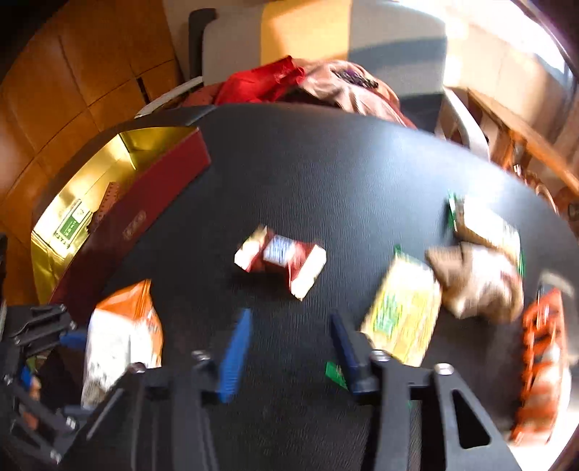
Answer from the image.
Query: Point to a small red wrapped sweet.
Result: (280, 259)
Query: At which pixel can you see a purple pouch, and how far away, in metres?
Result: There isn't a purple pouch in this view.
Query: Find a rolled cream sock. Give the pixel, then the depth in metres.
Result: I don't see the rolled cream sock anywhere in the frame.
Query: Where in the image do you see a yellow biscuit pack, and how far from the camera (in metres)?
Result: (401, 319), 0.124 m
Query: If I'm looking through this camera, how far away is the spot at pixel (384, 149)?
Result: Around 0.255 m
